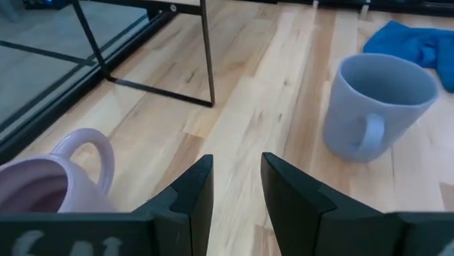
Work out how far the handle near (368, 148) is from the camera's viewpoint. I need it in centimetres.
=> 22.2
Aligning with the lilac mug near (39, 184). Lateral correction? Vertical correction? I need it in centimetres. Positive means right and up.
=> -15.1, -5.9
How far should you strafe to line up with the slate grey-blue mug near (385, 91)? I need it in centimetres. Positive means right.
=> 18.7
State whether the handle near (368, 148) appears left or right of the gripper.
=> right
how far forward must the claw go to be level with the lilac mug near (39, 184)
I need it in centimetres.
=> 7.1
